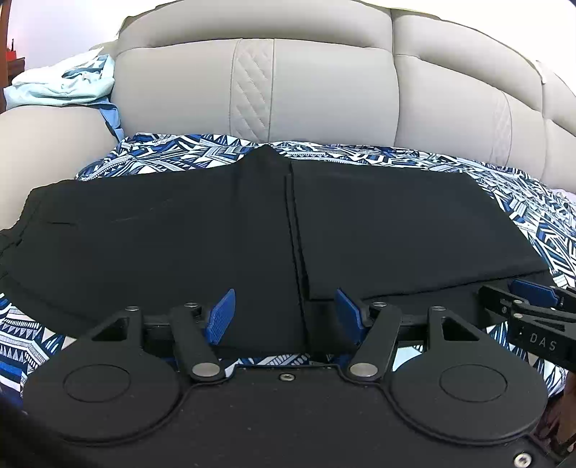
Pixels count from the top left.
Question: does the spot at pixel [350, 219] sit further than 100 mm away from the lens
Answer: Yes

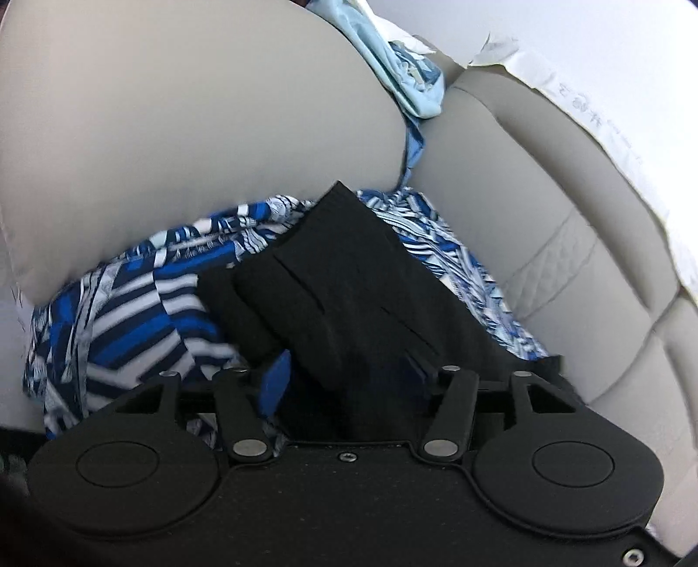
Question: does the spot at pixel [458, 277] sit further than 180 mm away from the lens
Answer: Yes

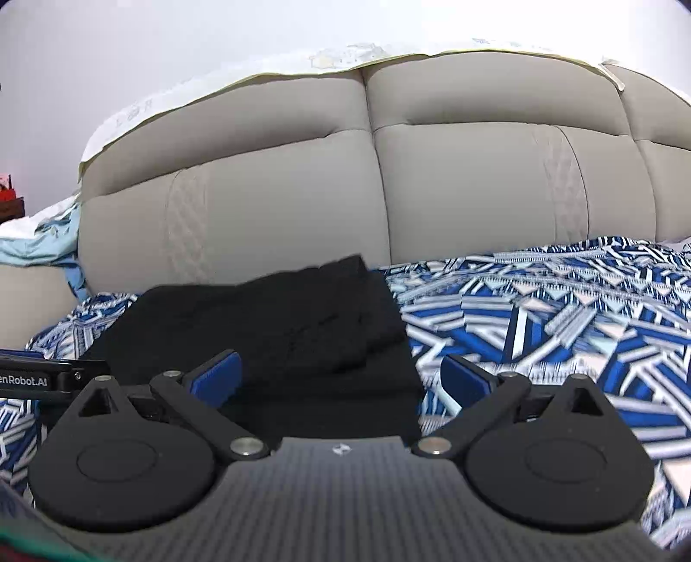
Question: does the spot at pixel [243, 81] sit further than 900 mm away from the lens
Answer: No

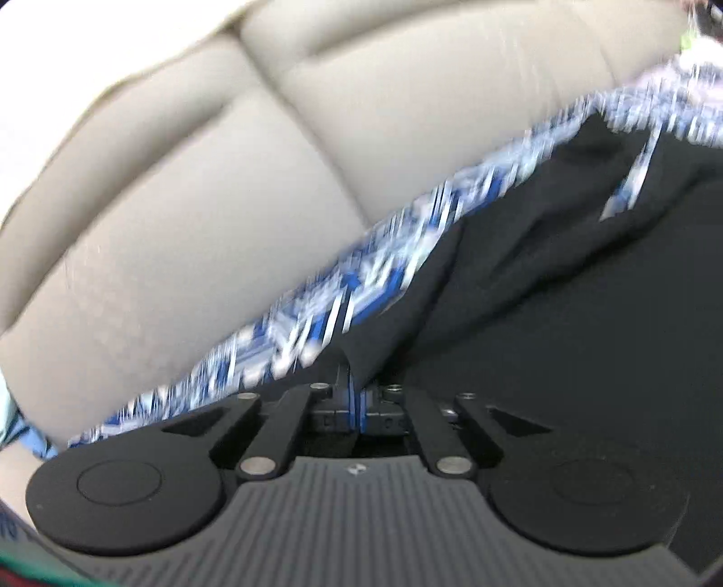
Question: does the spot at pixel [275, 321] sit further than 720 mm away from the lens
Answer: No

